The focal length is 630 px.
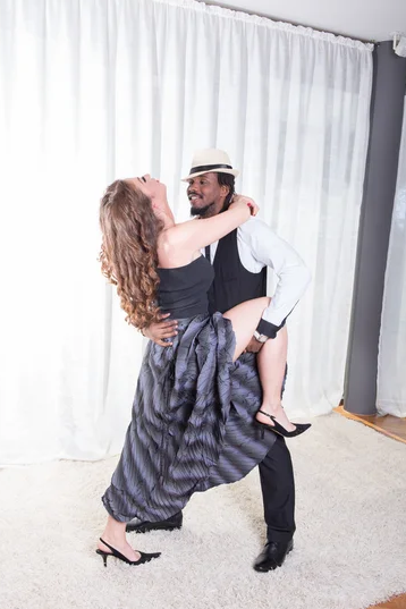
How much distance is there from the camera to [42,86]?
3.05m

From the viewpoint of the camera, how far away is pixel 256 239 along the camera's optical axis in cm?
238

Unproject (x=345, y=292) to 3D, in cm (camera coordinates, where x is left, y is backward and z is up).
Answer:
(-94, -418, 8)

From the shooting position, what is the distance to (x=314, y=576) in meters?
2.37

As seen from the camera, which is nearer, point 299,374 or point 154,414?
point 154,414

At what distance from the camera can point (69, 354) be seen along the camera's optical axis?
10.8 feet

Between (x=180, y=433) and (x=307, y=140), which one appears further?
(x=307, y=140)

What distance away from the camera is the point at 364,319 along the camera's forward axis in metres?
4.16

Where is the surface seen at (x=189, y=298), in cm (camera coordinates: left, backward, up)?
(5, -227, 2)

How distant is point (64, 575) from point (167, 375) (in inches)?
32.7

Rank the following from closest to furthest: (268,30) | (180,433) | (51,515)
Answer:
1. (180,433)
2. (51,515)
3. (268,30)

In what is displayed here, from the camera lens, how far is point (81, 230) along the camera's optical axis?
3244 millimetres

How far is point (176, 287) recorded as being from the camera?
2240mm

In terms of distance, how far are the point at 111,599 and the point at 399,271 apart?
277 centimetres

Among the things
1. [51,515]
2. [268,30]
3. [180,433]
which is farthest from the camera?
[268,30]

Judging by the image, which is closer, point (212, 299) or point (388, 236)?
point (212, 299)

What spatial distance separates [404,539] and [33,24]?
9.33 feet

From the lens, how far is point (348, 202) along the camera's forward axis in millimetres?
4088

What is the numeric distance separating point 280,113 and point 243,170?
1.39 ft

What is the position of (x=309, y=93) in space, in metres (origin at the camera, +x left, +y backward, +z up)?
(-0.64, -3.84, 1.27)

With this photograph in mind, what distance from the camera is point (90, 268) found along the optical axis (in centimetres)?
330

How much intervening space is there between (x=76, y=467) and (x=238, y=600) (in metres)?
1.32

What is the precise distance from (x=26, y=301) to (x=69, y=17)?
1381mm
